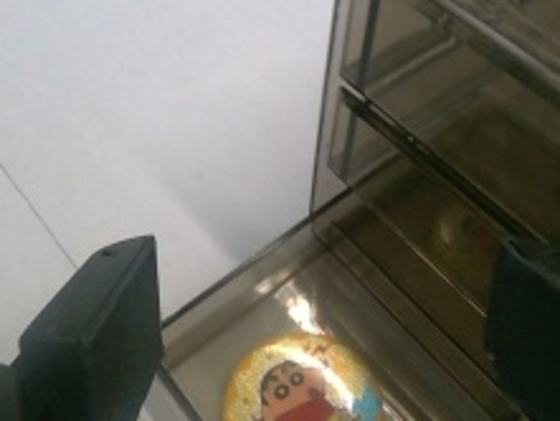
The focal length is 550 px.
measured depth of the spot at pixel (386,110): 12.1 centimeters
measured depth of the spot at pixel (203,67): 23.2 centimeters
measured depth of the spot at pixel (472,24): 9.0 centimeters
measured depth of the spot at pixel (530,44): 8.6 centimeters
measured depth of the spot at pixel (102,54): 23.5 centimeters
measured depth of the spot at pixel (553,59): 8.4 centimeters
